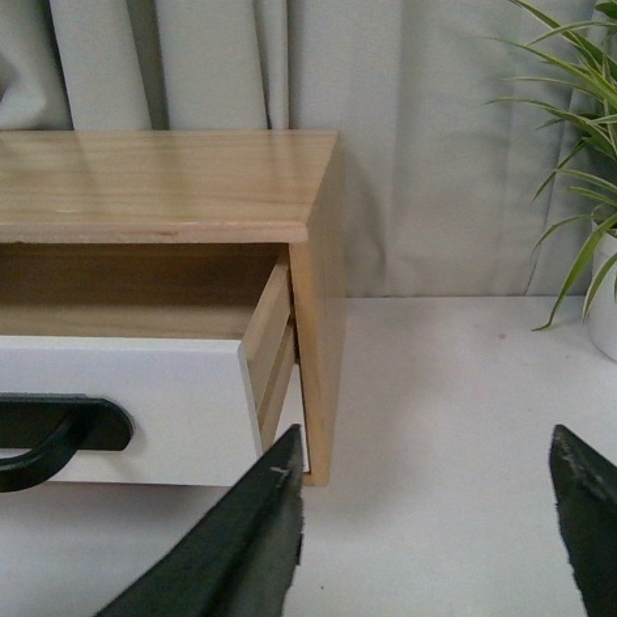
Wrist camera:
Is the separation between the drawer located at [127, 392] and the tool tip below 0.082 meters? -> No.
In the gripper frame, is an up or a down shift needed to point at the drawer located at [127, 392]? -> Down.
